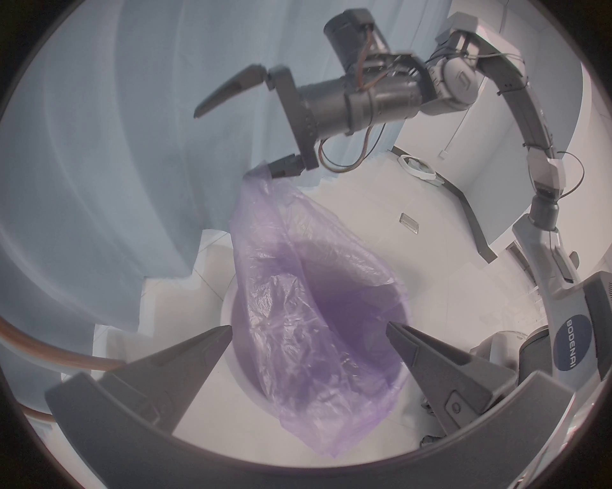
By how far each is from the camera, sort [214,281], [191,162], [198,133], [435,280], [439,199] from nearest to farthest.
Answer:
[198,133], [191,162], [214,281], [435,280], [439,199]

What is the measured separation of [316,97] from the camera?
11.0 centimetres

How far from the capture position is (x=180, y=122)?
0.209 metres

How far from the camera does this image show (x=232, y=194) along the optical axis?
14.35 inches

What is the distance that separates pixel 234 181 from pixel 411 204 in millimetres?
1003

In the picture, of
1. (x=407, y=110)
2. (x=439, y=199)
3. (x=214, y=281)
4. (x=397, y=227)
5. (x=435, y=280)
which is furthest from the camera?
(x=439, y=199)

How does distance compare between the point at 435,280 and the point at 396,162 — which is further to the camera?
the point at 396,162

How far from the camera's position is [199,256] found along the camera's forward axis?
1.401ft

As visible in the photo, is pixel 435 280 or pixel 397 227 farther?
pixel 397 227

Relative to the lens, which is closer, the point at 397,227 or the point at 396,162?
the point at 397,227

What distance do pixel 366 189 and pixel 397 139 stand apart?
1.447 m

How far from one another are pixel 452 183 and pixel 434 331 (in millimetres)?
2070

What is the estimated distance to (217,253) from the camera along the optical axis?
17.66 inches

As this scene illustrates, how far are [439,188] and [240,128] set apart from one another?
199.4 cm

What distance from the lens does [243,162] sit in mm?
300

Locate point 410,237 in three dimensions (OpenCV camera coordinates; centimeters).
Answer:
(47.3, -3.7, 67.2)

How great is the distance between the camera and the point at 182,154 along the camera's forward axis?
0.833 feet

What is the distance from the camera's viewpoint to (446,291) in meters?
0.504

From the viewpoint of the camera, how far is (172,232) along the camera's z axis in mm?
256

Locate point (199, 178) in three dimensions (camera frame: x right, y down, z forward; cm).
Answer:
(-24.4, -15.2, 32.1)

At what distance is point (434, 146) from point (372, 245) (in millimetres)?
1884

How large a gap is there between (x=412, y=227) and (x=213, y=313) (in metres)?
0.880

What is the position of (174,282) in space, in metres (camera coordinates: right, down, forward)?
(-0.350, 0.100, 0.363)
